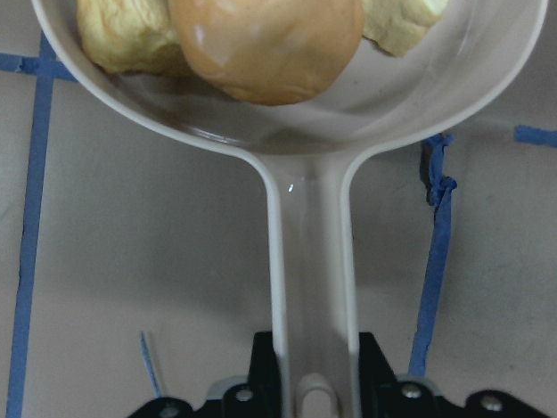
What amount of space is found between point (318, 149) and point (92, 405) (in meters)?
0.204

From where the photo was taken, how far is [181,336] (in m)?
0.244

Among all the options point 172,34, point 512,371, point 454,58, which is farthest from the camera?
point 512,371

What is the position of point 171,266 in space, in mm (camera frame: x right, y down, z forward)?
(-63, 33, 242)

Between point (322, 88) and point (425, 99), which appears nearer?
point (322, 88)

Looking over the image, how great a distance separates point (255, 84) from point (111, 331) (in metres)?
0.171

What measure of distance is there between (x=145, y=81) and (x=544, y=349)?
0.868ft

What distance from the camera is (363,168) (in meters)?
0.234

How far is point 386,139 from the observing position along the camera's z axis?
0.596 ft

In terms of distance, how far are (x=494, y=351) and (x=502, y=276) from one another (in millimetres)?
44

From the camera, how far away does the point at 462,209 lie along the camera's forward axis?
0.233 m

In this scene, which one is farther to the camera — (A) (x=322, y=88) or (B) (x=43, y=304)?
(B) (x=43, y=304)

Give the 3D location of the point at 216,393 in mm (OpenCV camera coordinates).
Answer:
(-17, 52, 115)

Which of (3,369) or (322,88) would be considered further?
(3,369)

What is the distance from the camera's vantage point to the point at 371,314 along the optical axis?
0.783 ft

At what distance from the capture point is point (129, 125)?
0.239 metres

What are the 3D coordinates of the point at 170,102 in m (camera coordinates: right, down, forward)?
(-0.055, -0.054, 0.210)

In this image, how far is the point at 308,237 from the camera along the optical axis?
0.506ft

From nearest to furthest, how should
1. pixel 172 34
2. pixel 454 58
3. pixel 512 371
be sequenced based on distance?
pixel 172 34
pixel 454 58
pixel 512 371

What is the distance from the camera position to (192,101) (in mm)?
211

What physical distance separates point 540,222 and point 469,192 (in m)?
0.044

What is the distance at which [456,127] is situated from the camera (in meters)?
0.231

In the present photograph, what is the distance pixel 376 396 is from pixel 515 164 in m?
0.173
